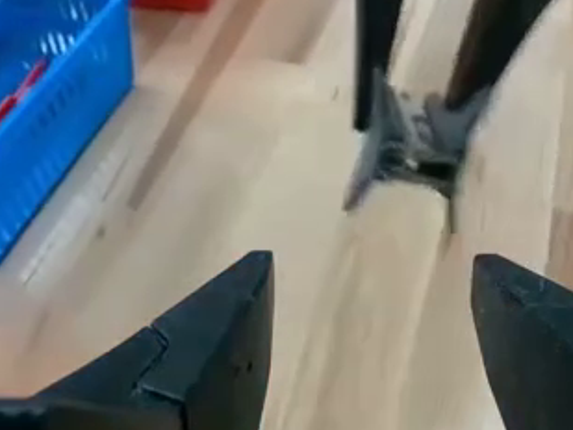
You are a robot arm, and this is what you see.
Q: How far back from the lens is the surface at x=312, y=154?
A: About 0.288m.
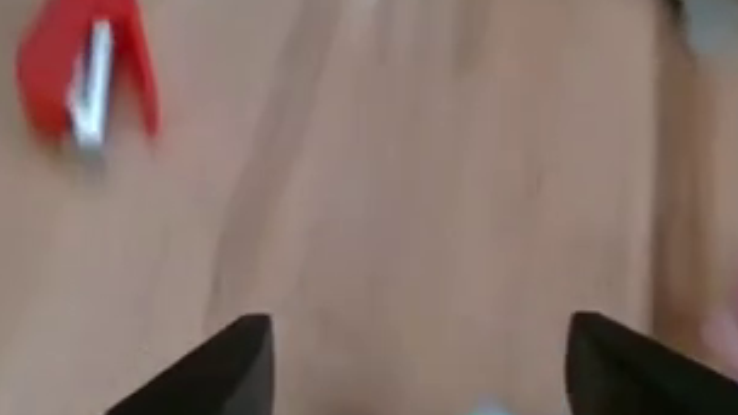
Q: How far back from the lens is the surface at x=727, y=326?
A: About 0.182m.
